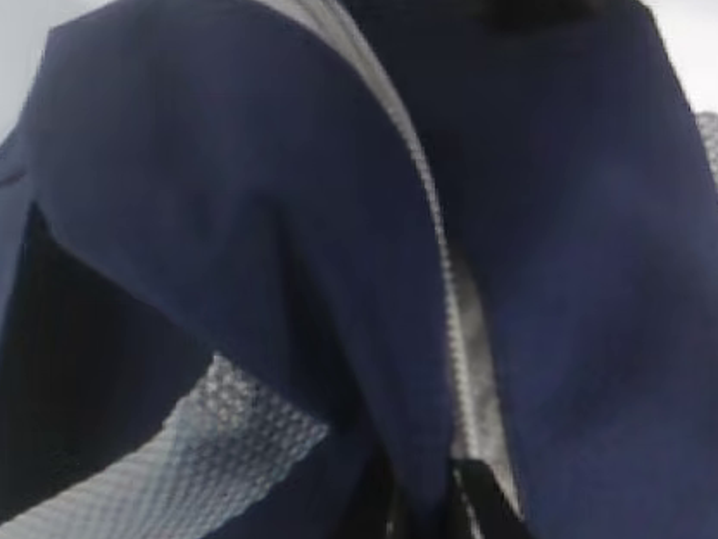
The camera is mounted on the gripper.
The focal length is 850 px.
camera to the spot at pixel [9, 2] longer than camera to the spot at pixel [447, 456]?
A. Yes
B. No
A.
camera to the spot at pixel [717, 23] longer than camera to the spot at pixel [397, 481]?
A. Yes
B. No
A.
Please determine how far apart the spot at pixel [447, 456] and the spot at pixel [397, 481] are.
0.9 centimeters
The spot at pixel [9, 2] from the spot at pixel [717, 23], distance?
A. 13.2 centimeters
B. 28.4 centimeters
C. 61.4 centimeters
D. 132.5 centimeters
B.
